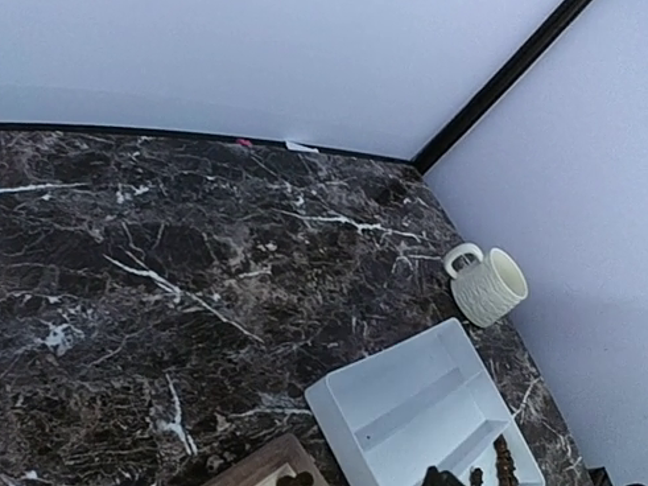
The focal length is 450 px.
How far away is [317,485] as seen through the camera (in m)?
0.34

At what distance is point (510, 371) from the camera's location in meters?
0.66

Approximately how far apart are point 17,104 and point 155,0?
190 millimetres

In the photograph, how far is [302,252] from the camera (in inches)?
21.22

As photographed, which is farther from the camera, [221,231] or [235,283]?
[221,231]

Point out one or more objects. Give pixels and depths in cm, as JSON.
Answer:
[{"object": "cream mug", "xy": [487, 283], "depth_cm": 63.7}]

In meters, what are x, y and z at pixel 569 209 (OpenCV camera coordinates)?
(0.452, -0.064, 0.751)

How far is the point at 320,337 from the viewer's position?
473 mm

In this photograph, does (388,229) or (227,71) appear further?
(388,229)

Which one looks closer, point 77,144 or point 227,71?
point 77,144

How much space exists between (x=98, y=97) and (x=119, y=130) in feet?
0.16

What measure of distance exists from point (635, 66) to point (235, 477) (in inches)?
33.79

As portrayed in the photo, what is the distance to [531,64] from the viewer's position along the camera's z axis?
773 millimetres

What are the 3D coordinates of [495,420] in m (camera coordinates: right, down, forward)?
(0.231, 0.230, 0.540)

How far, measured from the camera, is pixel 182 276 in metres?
0.42

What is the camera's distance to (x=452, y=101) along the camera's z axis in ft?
2.71

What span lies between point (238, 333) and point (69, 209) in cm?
20.2

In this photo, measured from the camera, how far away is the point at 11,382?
26.3 centimetres
